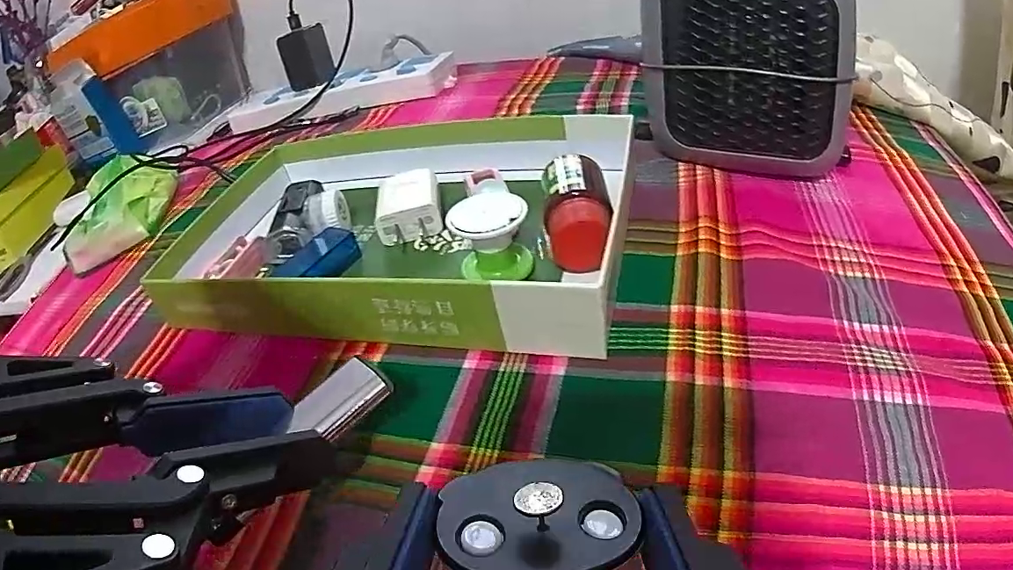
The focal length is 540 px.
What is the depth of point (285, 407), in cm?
16.5
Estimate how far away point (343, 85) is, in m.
0.454
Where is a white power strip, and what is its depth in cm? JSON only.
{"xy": [426, 75], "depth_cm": 43.0}
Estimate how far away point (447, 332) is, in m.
0.203
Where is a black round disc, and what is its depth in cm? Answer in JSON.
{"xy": [547, 546], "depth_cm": 10.3}
